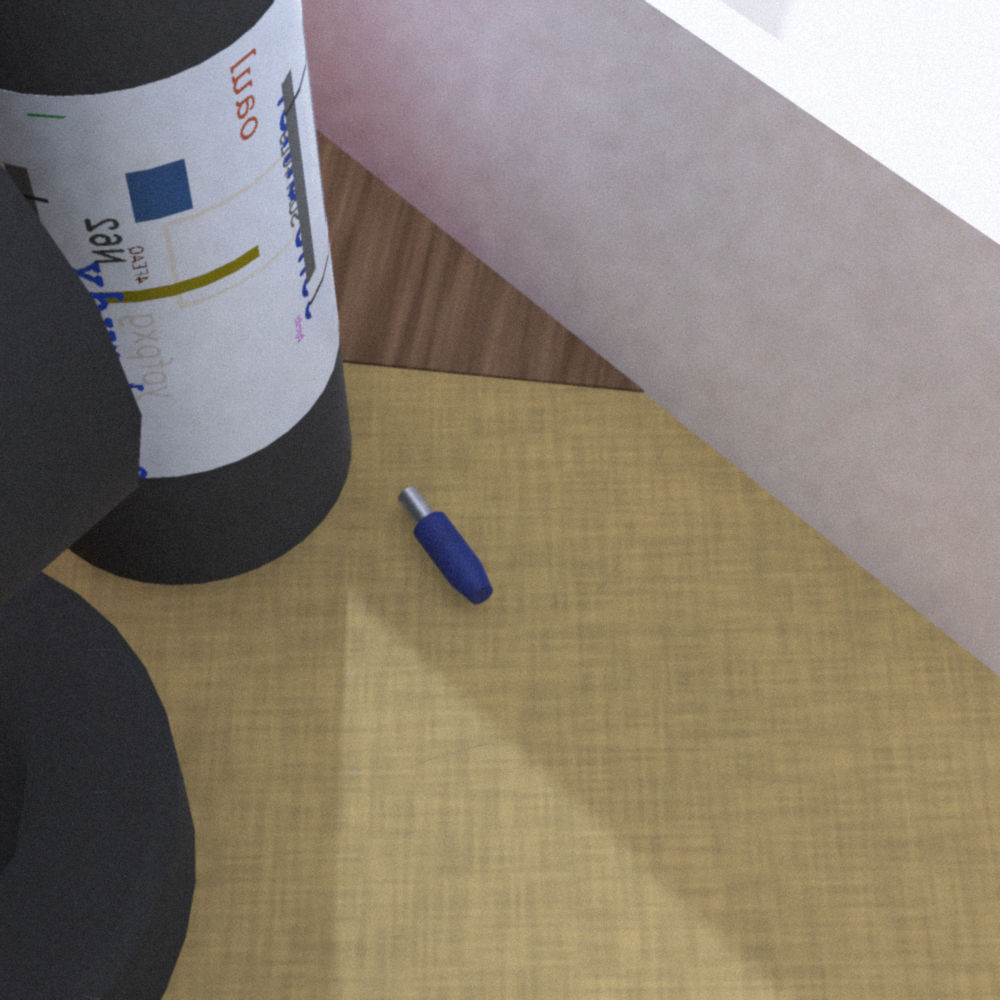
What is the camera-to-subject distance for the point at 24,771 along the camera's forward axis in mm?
467

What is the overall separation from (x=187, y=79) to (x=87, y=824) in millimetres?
146

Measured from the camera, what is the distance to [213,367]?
48.3cm

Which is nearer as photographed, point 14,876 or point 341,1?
point 14,876

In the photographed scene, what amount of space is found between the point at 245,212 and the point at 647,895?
0.162m

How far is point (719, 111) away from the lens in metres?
0.479

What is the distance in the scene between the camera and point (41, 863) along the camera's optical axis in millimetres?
457

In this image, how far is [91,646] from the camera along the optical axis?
1.599 feet

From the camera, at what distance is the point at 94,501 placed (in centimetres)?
39.2

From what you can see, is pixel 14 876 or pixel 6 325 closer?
pixel 6 325

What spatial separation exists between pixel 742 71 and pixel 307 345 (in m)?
0.109

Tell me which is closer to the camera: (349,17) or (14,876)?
(14,876)

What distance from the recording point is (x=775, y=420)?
53.1 cm

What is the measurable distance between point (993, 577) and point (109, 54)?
0.703 ft

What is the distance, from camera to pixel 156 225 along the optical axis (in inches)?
17.59

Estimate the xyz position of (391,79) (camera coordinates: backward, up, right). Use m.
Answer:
(-0.579, 0.103, -0.027)

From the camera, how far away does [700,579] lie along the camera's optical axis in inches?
21.13

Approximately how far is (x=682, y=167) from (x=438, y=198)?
4.28 inches

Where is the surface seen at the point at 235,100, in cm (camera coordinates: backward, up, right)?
(-43.5, 7.3, -4.9)

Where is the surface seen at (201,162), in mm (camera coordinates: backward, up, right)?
(-440, 63, -55)

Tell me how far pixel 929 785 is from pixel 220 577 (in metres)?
0.164

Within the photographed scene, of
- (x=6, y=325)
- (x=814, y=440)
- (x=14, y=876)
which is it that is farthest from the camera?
(x=814, y=440)

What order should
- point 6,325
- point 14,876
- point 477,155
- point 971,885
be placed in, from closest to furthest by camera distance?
point 6,325
point 14,876
point 971,885
point 477,155
